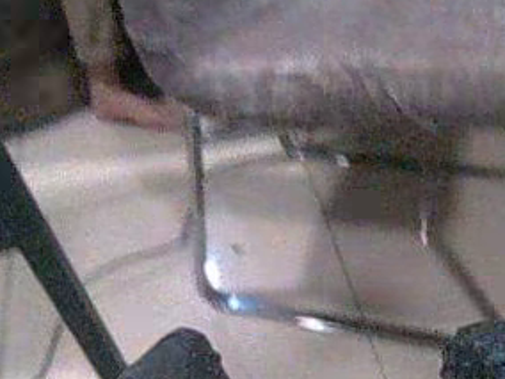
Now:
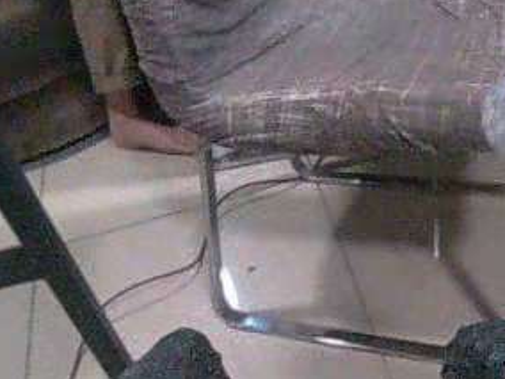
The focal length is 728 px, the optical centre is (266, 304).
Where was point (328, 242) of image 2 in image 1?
[315, 223]
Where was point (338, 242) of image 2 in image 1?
[326, 223]
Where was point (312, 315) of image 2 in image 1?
[298, 298]
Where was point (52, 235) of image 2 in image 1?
[30, 208]
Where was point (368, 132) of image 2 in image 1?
[366, 106]
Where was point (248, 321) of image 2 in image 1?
[231, 302]
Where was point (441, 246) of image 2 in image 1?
[431, 230]
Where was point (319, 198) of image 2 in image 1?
[306, 177]
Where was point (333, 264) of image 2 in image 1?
[320, 245]
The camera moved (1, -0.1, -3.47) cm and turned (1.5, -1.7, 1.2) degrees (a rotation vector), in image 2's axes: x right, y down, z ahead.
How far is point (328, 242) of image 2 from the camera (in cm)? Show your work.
Same point in image 1: (315, 223)
Lens distortion: small
Without the rotation = (315, 223) rotated by (-1.5, 1.7, -1.2) degrees = (335, 241)
Parallax in x = 335 - 328 = 7 px, too small to triangulate
Estimated depth: about 118.9 cm
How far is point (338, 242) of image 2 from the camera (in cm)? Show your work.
Same point in image 1: (326, 223)
Lens distortion: small
Without the rotation = (326, 223) rotated by (-1.5, 1.7, -1.2) degrees = (346, 241)
Parallax in x = 346 - 338 = 8 px, too small to triangulate
Estimated depth: about 118.5 cm
